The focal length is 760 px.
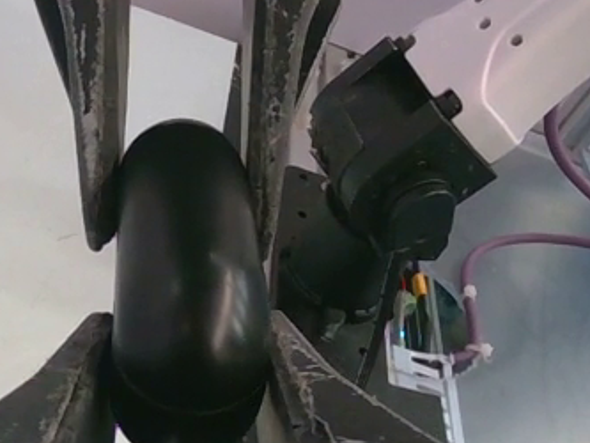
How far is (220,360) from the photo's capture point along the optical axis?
107mm

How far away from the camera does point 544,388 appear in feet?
1.624

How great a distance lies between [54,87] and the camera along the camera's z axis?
511 millimetres

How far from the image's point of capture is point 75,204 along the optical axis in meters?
0.442

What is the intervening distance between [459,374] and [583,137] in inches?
14.62

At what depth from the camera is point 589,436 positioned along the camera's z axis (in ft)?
1.580

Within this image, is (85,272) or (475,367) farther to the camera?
(475,367)

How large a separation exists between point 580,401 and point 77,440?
0.474 m

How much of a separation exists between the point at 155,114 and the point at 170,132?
1.354ft

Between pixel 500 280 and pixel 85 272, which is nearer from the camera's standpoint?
pixel 85 272

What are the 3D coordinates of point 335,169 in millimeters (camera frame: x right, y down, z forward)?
(19, -26, 389)

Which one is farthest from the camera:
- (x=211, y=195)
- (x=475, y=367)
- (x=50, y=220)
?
(x=475, y=367)

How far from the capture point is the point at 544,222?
0.641 metres

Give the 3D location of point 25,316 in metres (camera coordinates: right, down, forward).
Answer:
(-0.137, 0.048, 0.373)

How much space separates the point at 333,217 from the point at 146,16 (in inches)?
11.81

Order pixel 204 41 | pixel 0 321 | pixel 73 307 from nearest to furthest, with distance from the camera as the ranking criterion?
pixel 0 321, pixel 73 307, pixel 204 41

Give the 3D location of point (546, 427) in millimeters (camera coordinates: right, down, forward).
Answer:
(148, 123, 471)

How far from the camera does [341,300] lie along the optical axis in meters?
0.442

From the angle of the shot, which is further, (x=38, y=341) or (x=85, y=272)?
(x=85, y=272)

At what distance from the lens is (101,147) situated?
134 mm

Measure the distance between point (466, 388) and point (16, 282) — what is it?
0.269 metres

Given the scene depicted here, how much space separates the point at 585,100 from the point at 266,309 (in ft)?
2.283

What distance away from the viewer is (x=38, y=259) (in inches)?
15.82
